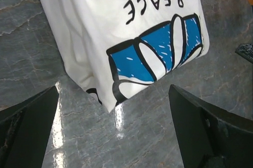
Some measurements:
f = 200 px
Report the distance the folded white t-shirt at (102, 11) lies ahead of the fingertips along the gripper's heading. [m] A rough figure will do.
0.10 metres.
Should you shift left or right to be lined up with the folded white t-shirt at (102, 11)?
Left.
